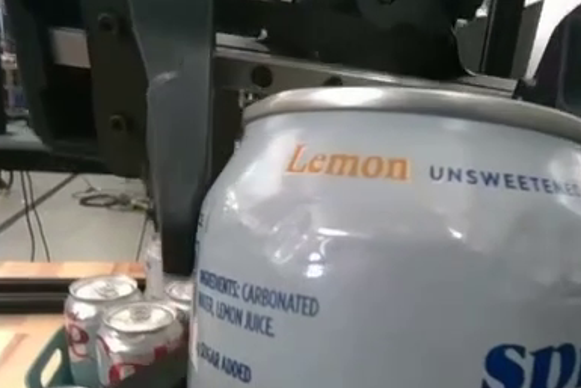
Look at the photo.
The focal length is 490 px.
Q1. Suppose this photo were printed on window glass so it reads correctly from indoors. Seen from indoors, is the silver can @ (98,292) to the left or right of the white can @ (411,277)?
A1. Left

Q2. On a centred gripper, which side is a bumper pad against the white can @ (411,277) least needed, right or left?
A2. Left

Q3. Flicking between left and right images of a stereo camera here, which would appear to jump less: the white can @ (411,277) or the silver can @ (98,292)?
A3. The silver can

